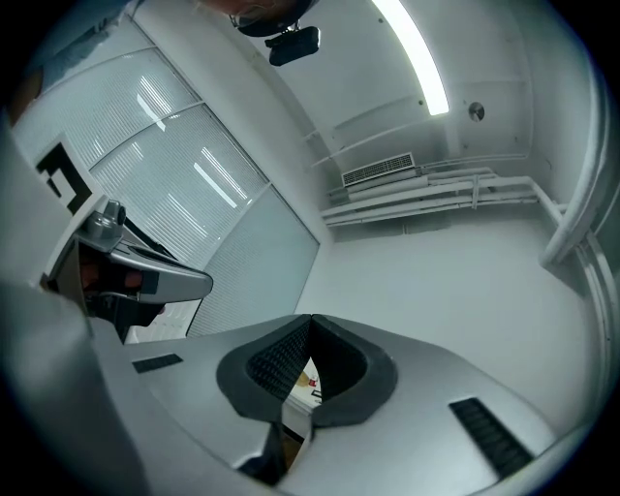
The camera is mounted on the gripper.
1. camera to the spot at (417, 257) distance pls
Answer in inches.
The spot at (417, 257) sits about 58.1in away.
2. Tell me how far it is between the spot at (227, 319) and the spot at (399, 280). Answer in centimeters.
Roughly 171.3cm in a straight line.
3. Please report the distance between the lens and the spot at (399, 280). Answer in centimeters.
143.7cm from the camera.
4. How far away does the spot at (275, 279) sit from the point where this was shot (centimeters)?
The camera is 144.7cm from the spot at (275, 279).
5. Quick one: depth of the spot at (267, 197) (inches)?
Depth: 57.3in.
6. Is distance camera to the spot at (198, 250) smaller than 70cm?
No.
